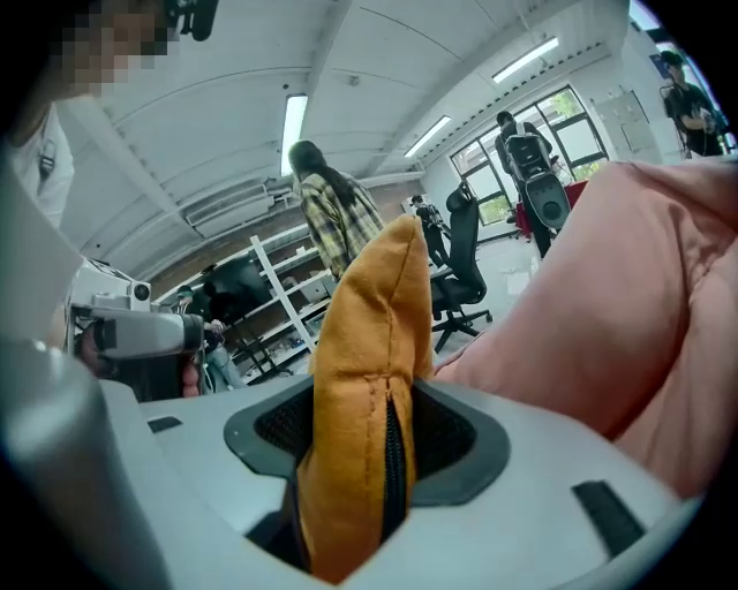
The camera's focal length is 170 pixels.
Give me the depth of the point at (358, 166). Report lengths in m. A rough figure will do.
Approx. 3.4 m.
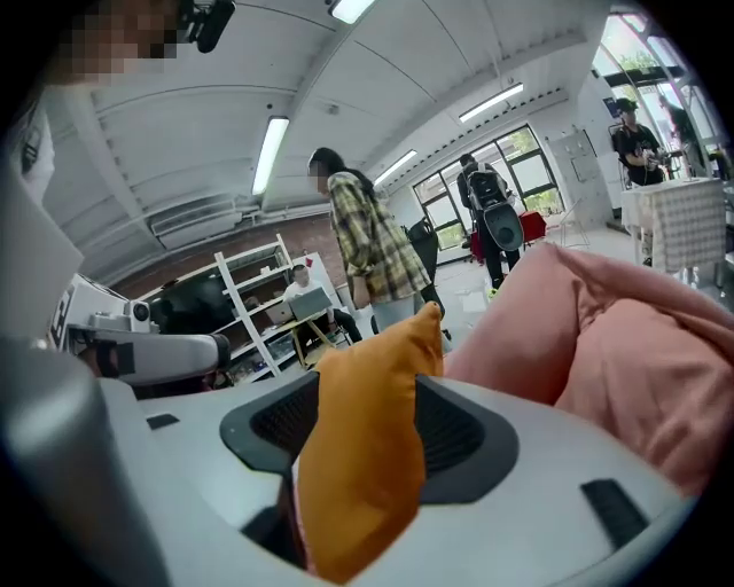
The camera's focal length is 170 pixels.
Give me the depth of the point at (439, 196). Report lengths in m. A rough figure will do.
Approx. 4.5 m.
